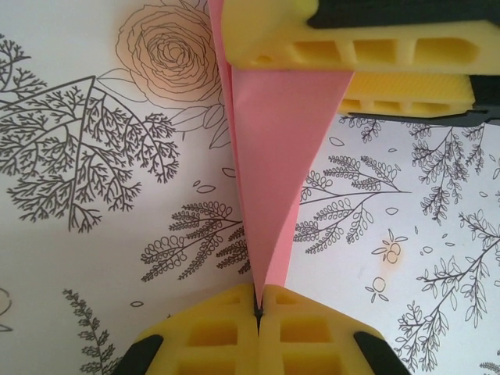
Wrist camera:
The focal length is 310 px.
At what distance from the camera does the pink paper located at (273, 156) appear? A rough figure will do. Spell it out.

Three inches

